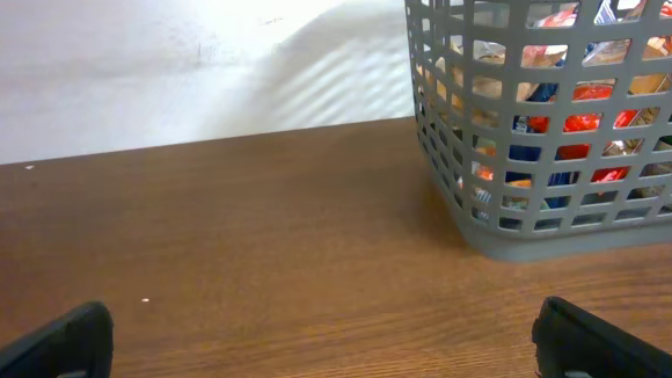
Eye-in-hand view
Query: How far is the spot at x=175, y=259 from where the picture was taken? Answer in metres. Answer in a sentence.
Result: The spot at x=175, y=259 is at a depth of 0.382 m.
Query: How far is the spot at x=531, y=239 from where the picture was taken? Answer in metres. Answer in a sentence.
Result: The z-distance from the camera to the spot at x=531, y=239 is 0.310 m.
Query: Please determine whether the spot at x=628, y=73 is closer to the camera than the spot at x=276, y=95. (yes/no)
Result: yes
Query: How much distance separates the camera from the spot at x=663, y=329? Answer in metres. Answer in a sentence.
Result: From where the picture was taken, the spot at x=663, y=329 is about 0.265 m away.
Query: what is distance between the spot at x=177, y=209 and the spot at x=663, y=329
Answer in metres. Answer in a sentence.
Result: The actual distance between the spot at x=177, y=209 and the spot at x=663, y=329 is close to 0.476 m.
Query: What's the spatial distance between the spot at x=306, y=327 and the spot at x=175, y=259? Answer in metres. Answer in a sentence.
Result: The straight-line distance between the spot at x=306, y=327 and the spot at x=175, y=259 is 0.166 m.
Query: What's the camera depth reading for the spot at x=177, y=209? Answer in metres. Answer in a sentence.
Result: From the viewpoint of this photo, the spot at x=177, y=209 is 0.457 m away.
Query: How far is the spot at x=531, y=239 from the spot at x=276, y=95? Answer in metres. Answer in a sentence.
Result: The estimated distance from the spot at x=276, y=95 to the spot at x=531, y=239 is 0.425 m.
